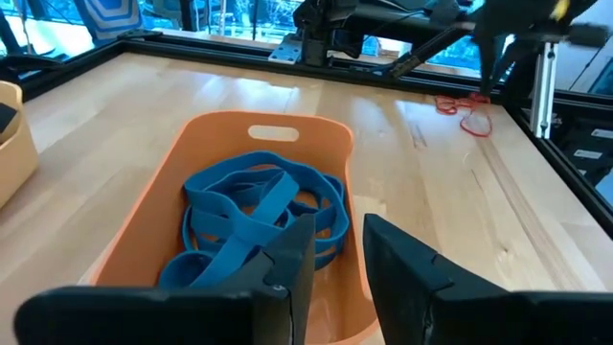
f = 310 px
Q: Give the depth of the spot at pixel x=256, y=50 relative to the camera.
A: 60.0 cm
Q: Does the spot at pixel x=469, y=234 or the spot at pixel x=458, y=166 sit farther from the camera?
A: the spot at pixel x=458, y=166
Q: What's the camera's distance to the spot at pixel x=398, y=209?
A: 31.8 cm
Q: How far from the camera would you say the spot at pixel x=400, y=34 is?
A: 76.6 cm
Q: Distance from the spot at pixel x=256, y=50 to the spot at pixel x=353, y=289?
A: 52.9 cm
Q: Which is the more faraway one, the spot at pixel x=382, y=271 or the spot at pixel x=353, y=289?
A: the spot at pixel x=353, y=289
